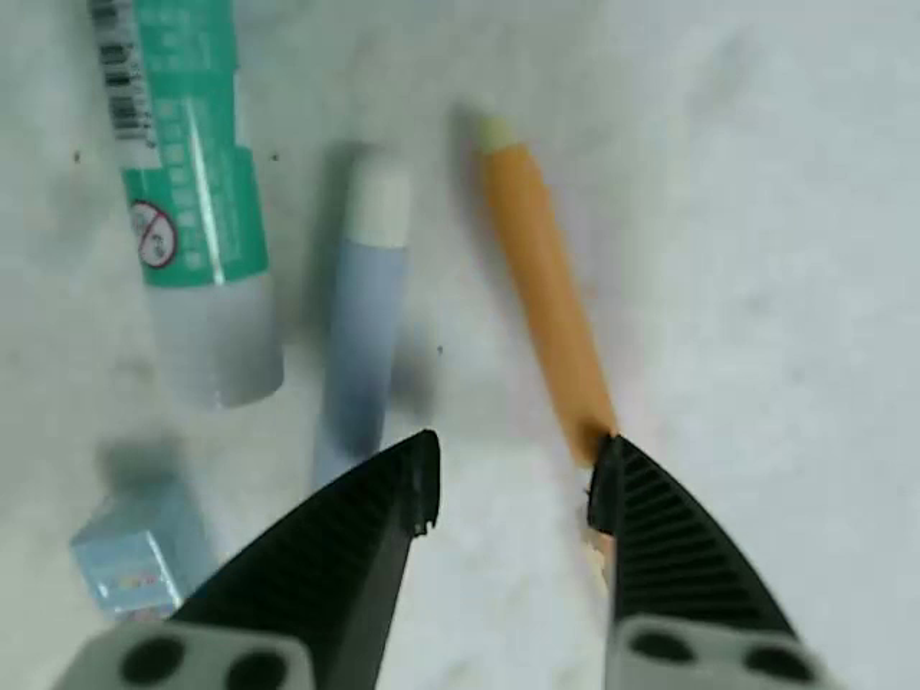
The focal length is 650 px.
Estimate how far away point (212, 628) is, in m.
0.079
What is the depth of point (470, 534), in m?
0.166
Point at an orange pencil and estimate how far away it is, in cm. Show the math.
Position in the image: (545, 275)
Endpoints: (519, 298), (573, 281)
Size in pixels = √((573 - 519)² + (298 - 281)²) = 57 px
Real size ≈ 1.2 cm
Distance = focal length × real size / size in pixels = 650 × 1.2 / 57 = 13.7 cm
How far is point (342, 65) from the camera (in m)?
0.121
